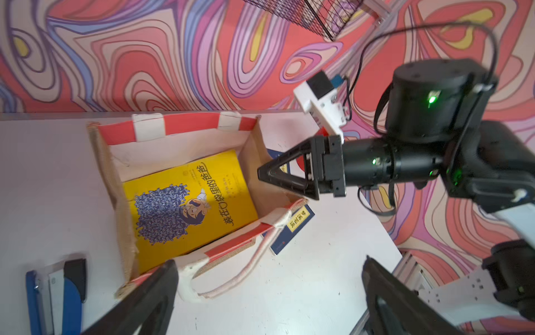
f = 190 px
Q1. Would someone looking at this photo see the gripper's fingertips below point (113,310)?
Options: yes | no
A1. no

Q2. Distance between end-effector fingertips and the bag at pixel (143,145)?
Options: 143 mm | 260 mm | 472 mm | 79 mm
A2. 260 mm

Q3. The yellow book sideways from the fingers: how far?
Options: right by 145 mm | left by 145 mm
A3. left by 145 mm

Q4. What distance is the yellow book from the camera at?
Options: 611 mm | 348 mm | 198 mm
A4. 348 mm

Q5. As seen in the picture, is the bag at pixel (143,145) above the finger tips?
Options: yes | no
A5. yes

